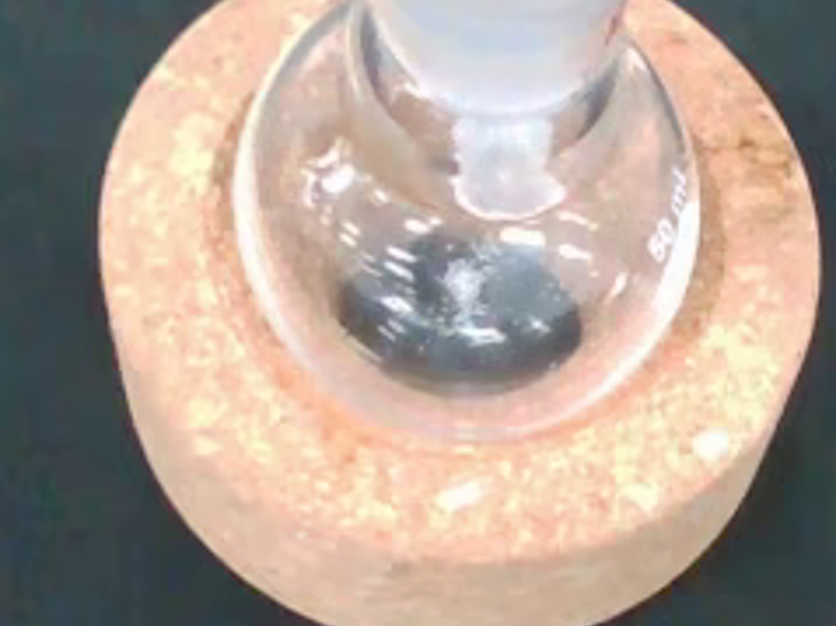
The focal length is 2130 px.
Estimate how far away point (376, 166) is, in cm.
21.5
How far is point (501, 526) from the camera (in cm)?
22.2
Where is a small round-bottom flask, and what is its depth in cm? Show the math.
Pixel: (463, 166)
Edge pixels: (247, 122), (666, 92)
Size in the image = √((666 - 247)² + (122 - 92)²) = 420 px
Real size ≈ 4.4 cm
Distance = focal length × real size / size in the image = 2130 × 4.4 / 420 = 22.3 cm
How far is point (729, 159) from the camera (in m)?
0.240
